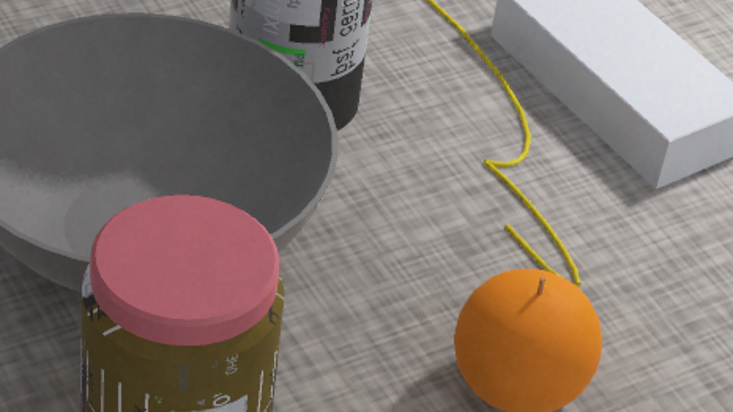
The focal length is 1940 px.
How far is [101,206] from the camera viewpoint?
1.009 meters

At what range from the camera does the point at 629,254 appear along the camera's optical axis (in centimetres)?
103.0

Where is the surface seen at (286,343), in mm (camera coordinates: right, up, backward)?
(-40, -68, -957)

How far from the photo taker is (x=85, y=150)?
102.8cm

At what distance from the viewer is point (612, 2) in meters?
1.136

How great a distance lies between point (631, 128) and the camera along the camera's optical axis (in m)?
1.072

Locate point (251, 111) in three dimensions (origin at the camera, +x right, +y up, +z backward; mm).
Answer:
(-61, 50, -1028)

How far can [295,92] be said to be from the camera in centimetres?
100.8

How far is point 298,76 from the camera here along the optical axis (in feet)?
3.294

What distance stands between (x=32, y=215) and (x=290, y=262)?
133 mm

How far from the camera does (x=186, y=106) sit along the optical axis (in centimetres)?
103.9

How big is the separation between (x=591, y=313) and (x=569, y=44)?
9.21 inches
